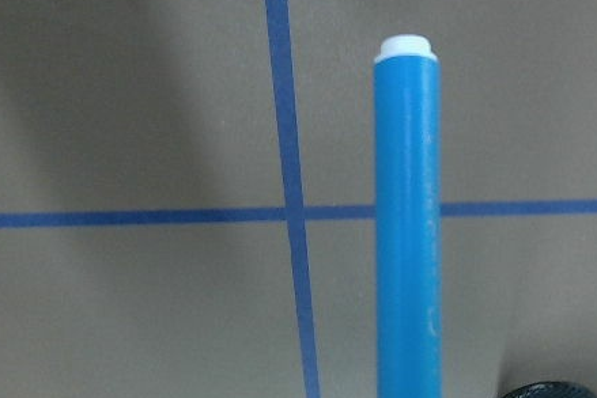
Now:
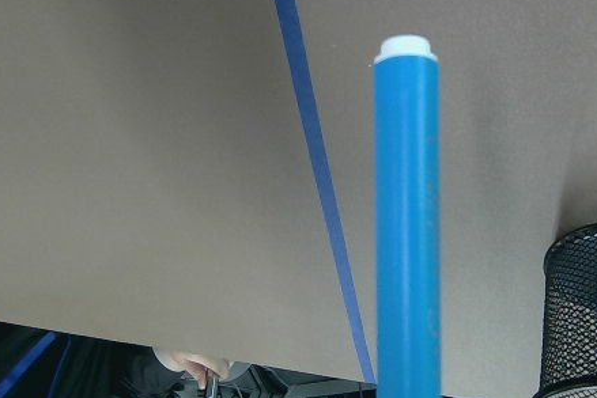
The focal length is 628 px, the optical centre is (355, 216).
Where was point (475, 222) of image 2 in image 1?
out of view
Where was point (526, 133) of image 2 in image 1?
[474, 330]
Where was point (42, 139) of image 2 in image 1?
[45, 376]
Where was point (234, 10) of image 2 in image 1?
[258, 266]
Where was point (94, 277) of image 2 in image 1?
out of view
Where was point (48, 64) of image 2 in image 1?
[74, 315]
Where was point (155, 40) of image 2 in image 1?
[184, 290]
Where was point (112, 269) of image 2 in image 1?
out of view
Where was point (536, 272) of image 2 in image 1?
out of view
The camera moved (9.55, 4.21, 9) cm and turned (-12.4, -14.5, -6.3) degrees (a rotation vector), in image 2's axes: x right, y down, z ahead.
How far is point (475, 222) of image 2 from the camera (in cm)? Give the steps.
In image 1: out of view, so can't triangulate
Depth by eye ~ 36.2 cm
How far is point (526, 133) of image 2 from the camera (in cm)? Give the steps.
In image 1: (474, 330)
Lens distortion: small
Without the rotation = (474, 330) rotated by (12.4, 14.5, 6.3) degrees = (640, 218)
Disparity in x = 640 - 526 = 114 px
Pixels from centre = 640 - 355 = 285 px
Depth = (focal length * move right - pixels from centre * move ahead) / disparity = (628 * 9.55 - 285 * 9) / 114 = (5997.4 - 2565) / 114 = 3432.4 / 114 = 30.1 cm
